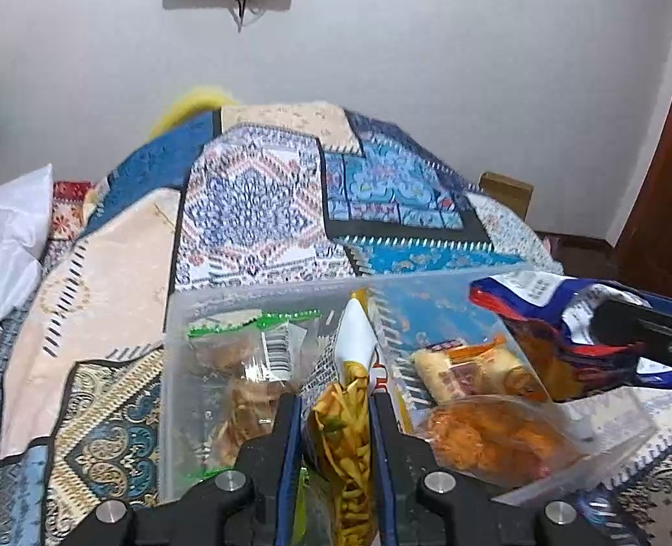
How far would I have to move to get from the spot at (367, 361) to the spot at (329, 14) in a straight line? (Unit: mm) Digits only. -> 1345
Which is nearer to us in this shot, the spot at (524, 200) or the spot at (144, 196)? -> spot at (144, 196)
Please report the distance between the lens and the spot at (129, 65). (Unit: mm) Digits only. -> 1083
